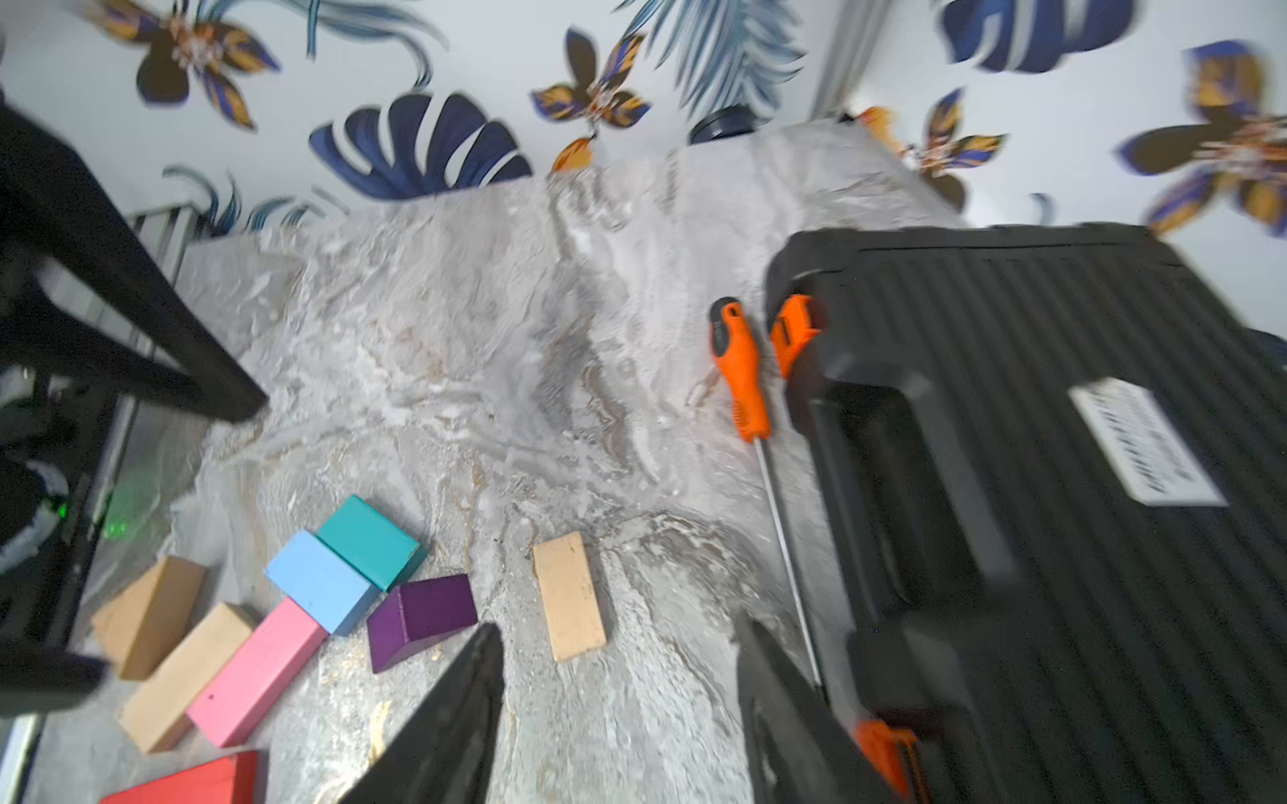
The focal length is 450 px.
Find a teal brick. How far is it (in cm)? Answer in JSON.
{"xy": [359, 534], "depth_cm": 27.2}
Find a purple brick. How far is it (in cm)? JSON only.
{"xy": [426, 610], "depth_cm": 24.6}
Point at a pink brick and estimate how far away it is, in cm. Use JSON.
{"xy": [230, 707], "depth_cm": 22.8}
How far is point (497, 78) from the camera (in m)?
0.460
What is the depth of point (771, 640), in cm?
8.4
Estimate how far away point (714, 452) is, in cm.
31.6
